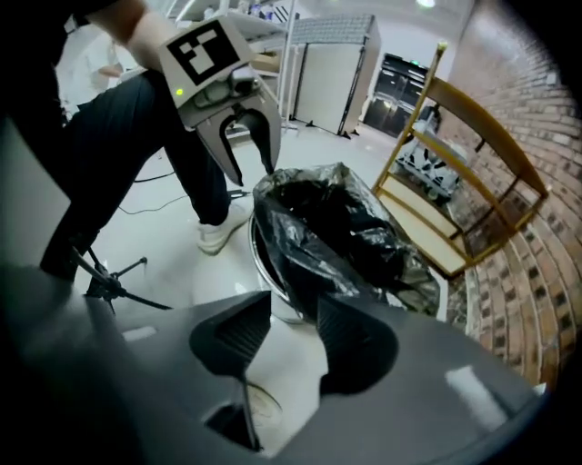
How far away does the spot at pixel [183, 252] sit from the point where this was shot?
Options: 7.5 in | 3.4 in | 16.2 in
16.2 in
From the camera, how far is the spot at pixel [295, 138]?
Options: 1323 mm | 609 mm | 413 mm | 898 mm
1323 mm
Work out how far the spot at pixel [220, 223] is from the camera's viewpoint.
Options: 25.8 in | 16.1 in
16.1 in
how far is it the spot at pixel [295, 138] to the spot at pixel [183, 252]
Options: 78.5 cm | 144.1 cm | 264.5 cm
144.1 cm
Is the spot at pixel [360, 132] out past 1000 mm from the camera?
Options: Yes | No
Yes
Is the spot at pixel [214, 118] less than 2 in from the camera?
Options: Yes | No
No
